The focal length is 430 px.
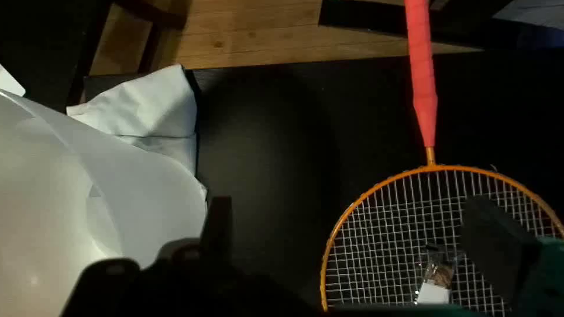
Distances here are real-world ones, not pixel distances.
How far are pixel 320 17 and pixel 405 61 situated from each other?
0.74m

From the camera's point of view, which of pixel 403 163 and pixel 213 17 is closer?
pixel 403 163

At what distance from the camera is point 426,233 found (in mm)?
523

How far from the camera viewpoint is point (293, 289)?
54.6cm

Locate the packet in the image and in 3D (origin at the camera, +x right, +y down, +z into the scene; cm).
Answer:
(434,292), at (18.3, 16.2, 52.3)

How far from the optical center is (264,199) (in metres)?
0.55

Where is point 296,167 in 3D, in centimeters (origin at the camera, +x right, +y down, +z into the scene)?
(1.8, 1.1, 54.2)

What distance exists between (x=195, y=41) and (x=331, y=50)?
41.7cm

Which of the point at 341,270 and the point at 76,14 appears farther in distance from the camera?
the point at 76,14

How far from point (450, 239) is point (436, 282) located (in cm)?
5.4

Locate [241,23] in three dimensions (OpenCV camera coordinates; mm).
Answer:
(-121, -405, 1287)

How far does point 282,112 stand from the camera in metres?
0.54

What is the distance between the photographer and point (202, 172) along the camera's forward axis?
558mm

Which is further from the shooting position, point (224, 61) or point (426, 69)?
point (224, 61)

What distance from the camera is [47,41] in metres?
0.89

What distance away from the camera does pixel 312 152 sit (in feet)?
1.76

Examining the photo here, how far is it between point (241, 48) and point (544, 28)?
2.585 feet

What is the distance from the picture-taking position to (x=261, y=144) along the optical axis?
0.55 m
